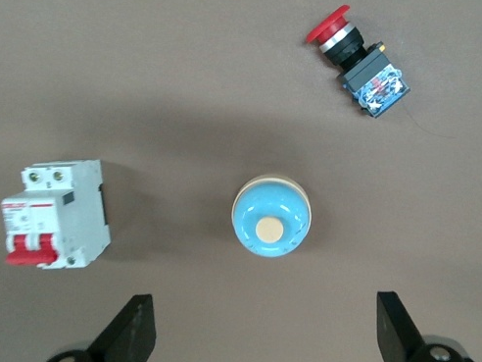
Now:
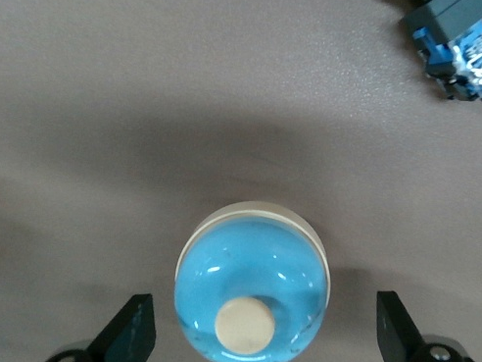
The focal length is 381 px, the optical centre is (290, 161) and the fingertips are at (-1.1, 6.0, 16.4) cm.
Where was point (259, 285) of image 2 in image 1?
[275, 212]
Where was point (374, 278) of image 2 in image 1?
[336, 211]
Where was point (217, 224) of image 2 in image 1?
[252, 186]
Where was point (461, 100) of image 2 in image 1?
[369, 116]
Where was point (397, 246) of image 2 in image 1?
[347, 194]
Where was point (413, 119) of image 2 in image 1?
[349, 125]
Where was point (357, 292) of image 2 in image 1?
[327, 220]
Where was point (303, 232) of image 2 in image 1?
[295, 187]
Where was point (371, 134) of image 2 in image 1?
[328, 133]
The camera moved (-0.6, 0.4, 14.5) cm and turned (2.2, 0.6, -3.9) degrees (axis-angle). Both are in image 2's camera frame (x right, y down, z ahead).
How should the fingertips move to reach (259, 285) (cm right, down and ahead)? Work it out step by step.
Same point in image 1: (275, 212)
Lens distortion: small
Without the rotation = (275, 212) rotated by (-2.2, -0.6, 3.9) degrees = (267, 226)
Shift in y = 226 - 285 = -59 px
Pixels from centre = 226 - 161 = 65 px
Depth = (focal length * move down - pixels from centre * move ahead) / shift = (381 * 0.4 - 65 * 14.5) / (-59) = (152.4 - 942.5) / (-59) = -790.1 / (-59) = 13.4 cm
Right of the camera = (x - centre x) * depth / focal length = (259 - 290) * 13.4 / 381 = -1.1 cm
Down from the camera = (y - centre y) * depth / focal length = (285 - 161) * 13.4 / 381 = 4.4 cm
Offset = (right, down, depth) - fingertips = (-1.1, 4.4, 13.4) - (-1.1, 6.0, 16.4) = (0.0, -1.6, -3.0) cm
Would the fingertips close on that exact spot? no
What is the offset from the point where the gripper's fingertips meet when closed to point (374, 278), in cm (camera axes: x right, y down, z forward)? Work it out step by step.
Same point in image 1: (336, 211)
Lens distortion: small
Without the rotation = (336, 211) rotated by (-2.2, -0.6, 3.9) degrees = (328, 229)
Shift in y = 229 - 278 = -49 px
Pixels from centre = 229 - 161 = 68 px
Depth = (focal length * move down - pixels from centre * move ahead) / shift = (381 * 0.4 - 68 * 14.5) / (-49) = (152.4 - 986) / (-49) = -833.6 / (-49) = 17.0 cm
Right of the camera = (x - centre x) * depth / focal length = (374 - 290) * 17.0 / 381 = 3.7 cm
Down from the camera = (y - centre y) * depth / focal length = (278 - 161) * 17.0 / 381 = 5.2 cm
Offset = (right, down, depth) - fingertips = (3.7, 5.2, 17.0) - (-1.1, 6.0, 16.4) = (4.8, -0.8, 0.6) cm
Would the fingertips close on that exact spot? maybe
